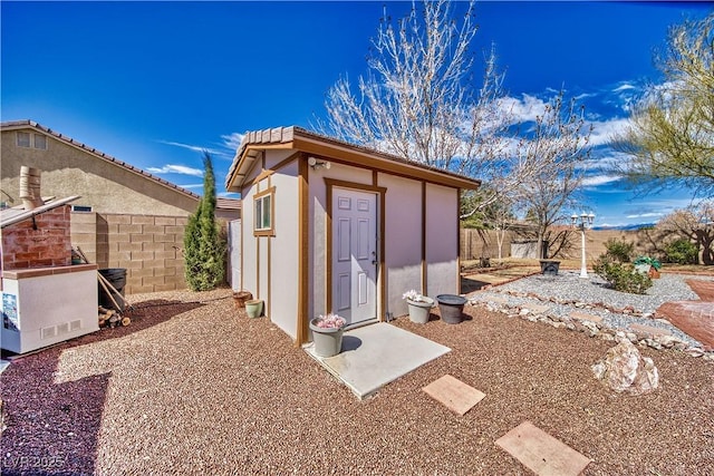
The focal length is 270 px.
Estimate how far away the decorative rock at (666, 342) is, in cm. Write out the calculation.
Opposite edges: (655, 338), (676, 344)
Actual span ≈ 29.4 cm
Span in the image = √((676 - 655)² + (344 - 338)²) = 22 px
Distance = focal length × actual span / span in the image = 270 × 29.4 / 22 = 360.8 cm
